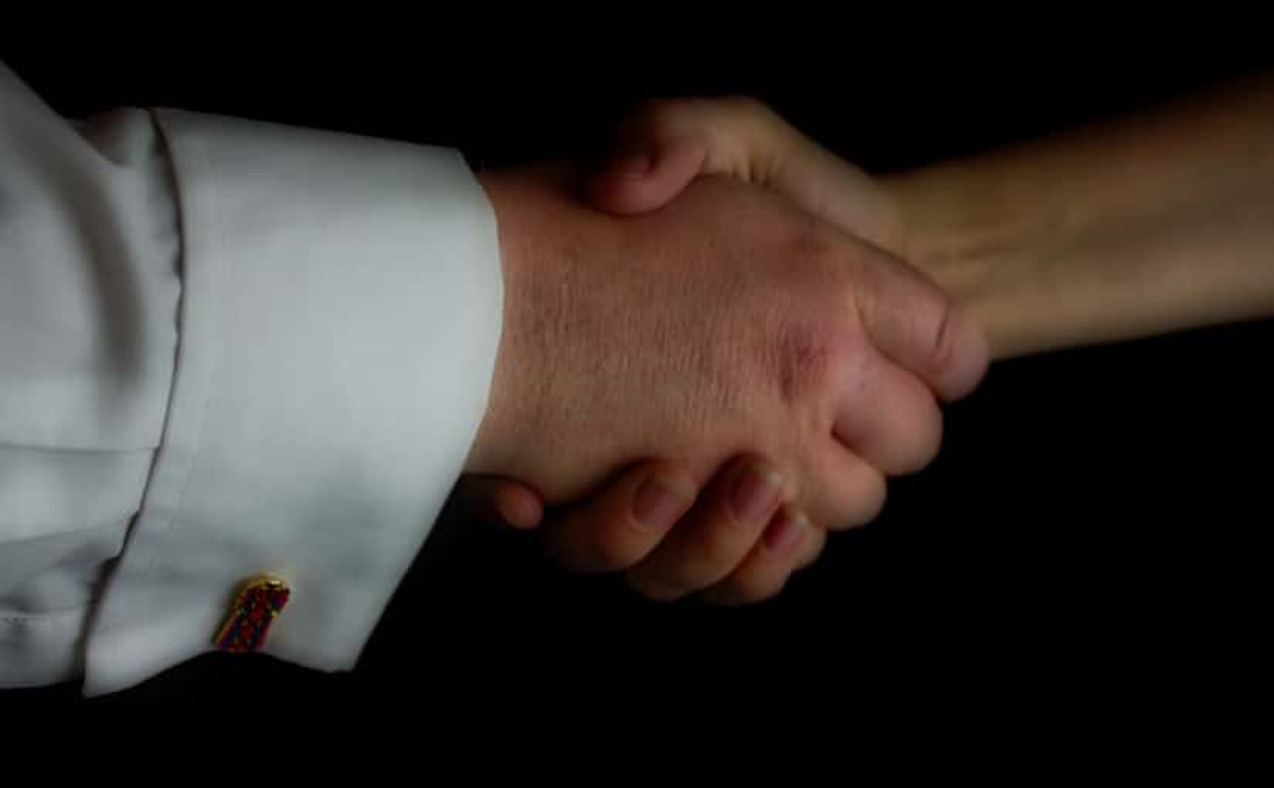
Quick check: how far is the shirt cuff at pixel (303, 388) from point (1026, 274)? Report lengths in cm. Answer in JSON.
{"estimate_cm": 22.8}
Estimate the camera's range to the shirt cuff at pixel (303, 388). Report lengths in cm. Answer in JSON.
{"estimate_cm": 44.2}
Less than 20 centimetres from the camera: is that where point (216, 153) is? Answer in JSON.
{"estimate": false}
